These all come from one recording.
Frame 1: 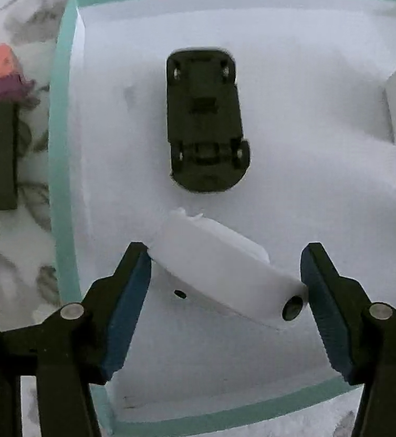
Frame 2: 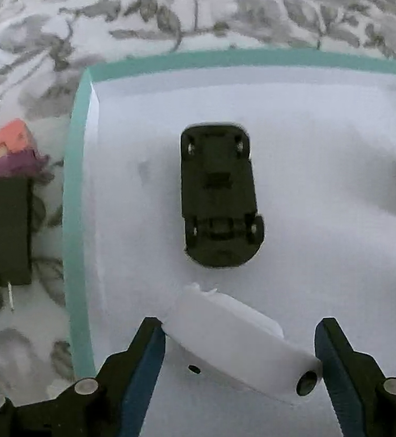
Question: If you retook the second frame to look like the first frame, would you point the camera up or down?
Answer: Down

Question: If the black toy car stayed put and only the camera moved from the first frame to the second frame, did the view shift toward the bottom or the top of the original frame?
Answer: The top

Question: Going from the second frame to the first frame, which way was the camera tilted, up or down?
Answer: Down

